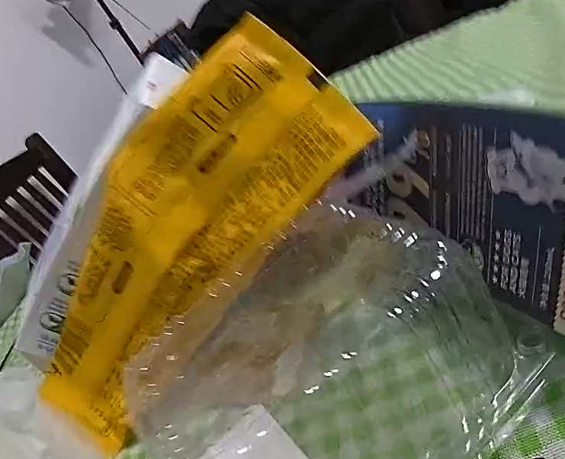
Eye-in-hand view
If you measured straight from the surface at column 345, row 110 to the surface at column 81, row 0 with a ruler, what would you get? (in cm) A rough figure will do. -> 178 centimetres
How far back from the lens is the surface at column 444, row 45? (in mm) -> Around 563 millimetres.
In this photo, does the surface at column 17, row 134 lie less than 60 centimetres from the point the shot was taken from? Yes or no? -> No
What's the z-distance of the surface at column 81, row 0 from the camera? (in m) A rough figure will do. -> I'd estimate 1.54 metres.
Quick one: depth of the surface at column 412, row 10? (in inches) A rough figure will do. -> I'd say 39 inches.
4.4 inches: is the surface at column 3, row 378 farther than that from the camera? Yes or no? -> Yes
